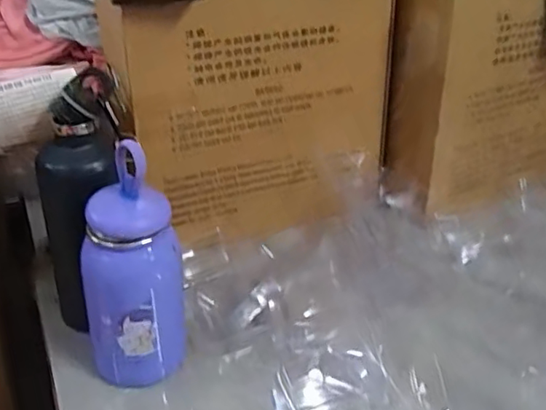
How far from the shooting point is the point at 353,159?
65.3 cm

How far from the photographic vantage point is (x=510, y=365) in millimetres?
489

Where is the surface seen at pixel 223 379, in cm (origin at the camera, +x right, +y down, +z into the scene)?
(-4.0, 13.6, 48.0)

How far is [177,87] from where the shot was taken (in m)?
0.529

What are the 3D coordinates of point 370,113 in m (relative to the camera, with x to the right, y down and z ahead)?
(0.109, -0.104, 0.637)

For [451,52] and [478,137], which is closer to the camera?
[451,52]

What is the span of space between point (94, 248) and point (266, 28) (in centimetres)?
26.2

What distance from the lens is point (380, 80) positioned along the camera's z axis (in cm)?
62.2

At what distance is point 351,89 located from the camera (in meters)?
0.614

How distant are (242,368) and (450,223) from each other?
0.977 ft

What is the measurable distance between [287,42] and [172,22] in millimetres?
122

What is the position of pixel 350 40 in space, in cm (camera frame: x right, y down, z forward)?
(8.1, -17.2, 58.4)

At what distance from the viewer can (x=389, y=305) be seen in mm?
532

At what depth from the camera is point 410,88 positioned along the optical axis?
611 mm

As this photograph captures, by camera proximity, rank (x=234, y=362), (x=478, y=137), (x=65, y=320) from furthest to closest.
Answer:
(x=478, y=137)
(x=65, y=320)
(x=234, y=362)

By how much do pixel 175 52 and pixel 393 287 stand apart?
0.292m

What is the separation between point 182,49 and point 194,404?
0.977 ft

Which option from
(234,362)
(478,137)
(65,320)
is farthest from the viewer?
(478,137)

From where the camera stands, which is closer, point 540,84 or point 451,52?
point 451,52

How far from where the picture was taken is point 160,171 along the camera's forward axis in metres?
0.565

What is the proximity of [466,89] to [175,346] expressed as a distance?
38.2cm

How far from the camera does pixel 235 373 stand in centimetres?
48.2

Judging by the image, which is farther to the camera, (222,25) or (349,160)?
(349,160)
